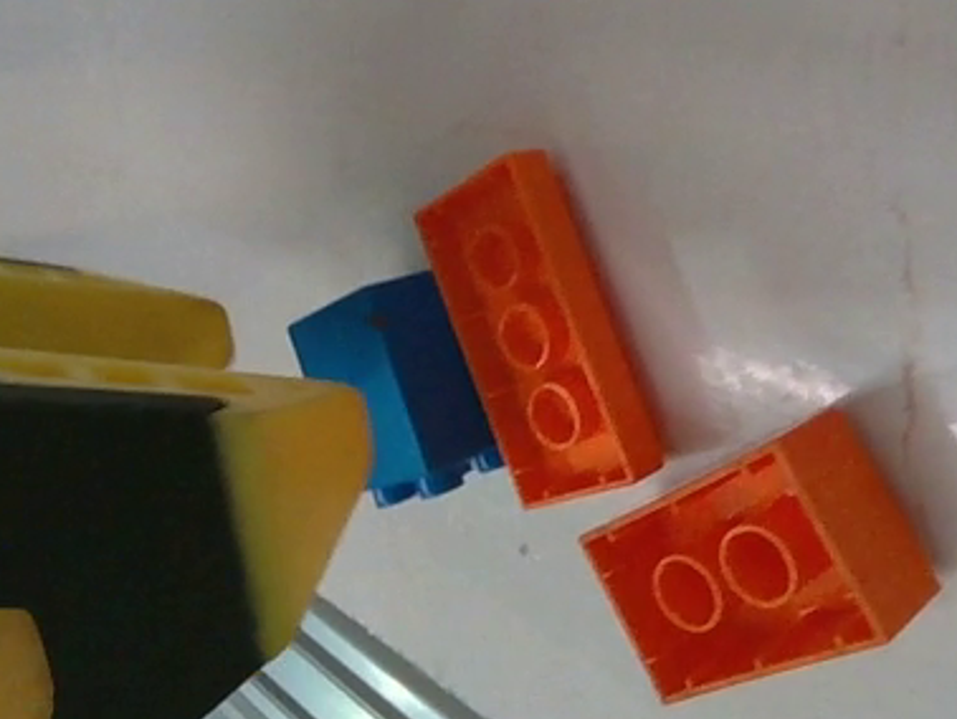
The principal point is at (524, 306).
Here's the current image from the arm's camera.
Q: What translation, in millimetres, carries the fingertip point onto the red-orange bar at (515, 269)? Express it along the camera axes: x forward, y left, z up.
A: 95, 3, 41
